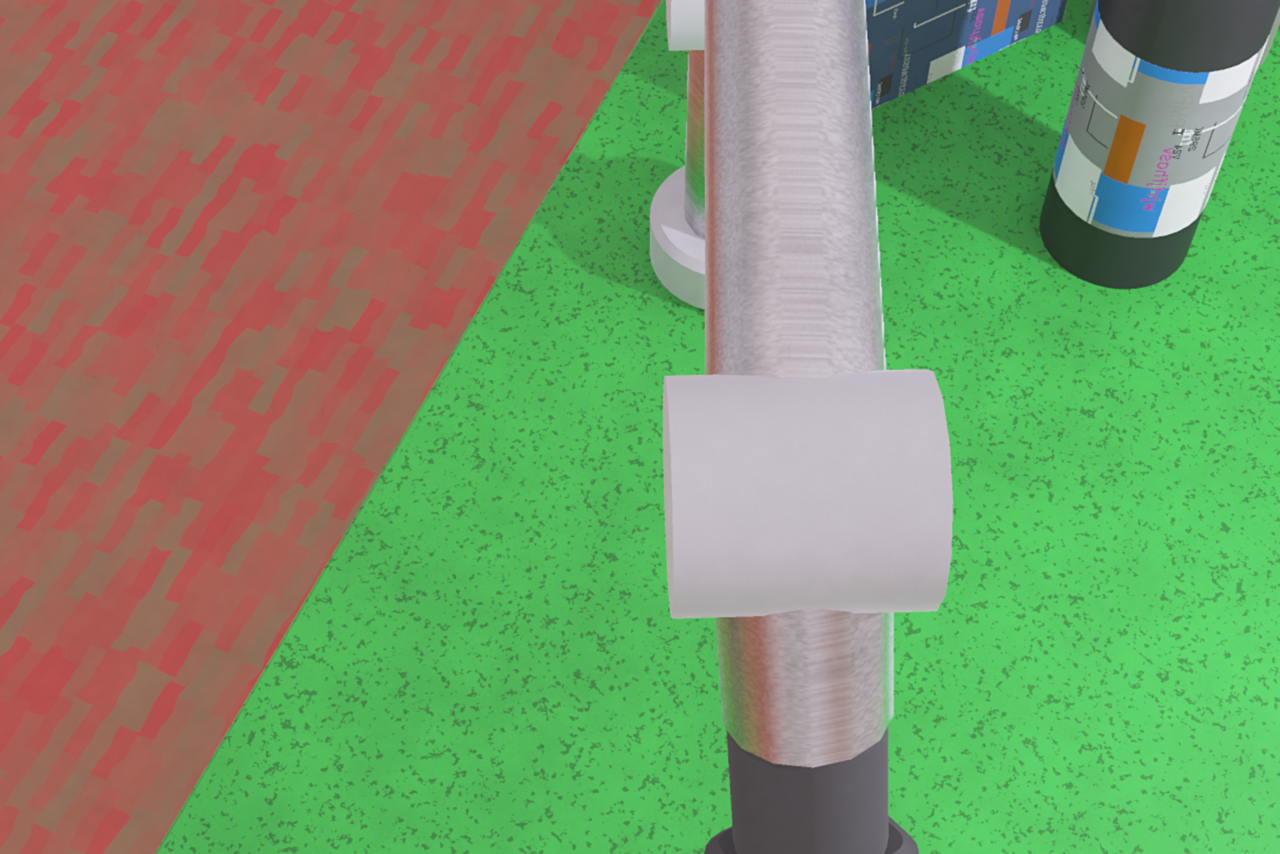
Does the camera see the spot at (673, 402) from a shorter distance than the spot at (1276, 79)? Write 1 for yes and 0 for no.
1
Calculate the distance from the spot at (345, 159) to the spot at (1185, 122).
1.457 m
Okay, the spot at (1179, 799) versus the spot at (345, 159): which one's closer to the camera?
the spot at (1179, 799)
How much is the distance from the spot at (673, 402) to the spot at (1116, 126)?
0.479 m
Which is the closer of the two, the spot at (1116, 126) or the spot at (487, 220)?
the spot at (1116, 126)
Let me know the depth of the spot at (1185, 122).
0.844 m
